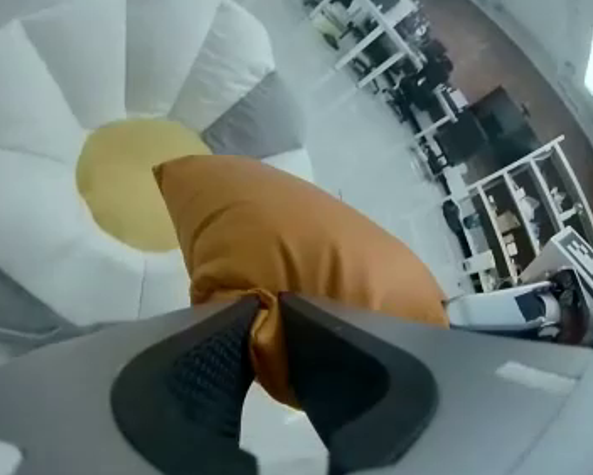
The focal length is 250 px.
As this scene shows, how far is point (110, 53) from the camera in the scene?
0.350 m

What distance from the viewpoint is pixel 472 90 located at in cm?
361.3

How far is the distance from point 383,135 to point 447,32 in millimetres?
3412

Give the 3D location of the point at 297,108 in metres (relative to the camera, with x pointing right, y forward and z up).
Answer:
(0.009, 0.695, 0.384)

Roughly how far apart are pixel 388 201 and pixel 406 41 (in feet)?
6.041

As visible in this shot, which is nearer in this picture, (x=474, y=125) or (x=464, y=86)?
(x=474, y=125)

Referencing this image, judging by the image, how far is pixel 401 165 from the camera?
2896mm

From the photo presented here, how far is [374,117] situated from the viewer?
281.0cm

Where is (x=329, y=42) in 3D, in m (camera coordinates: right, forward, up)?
(0.510, 2.733, 2.541)

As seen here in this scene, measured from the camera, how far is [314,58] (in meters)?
2.170

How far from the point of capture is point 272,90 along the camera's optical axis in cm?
64.5

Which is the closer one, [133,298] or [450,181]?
[133,298]

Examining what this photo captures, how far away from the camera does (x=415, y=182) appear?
3060mm

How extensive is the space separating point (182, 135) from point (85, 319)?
498mm

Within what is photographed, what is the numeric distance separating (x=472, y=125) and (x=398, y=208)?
167.4cm

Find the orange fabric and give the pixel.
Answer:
(295,248)

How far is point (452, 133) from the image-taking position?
2878 millimetres

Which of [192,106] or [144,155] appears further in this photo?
[192,106]
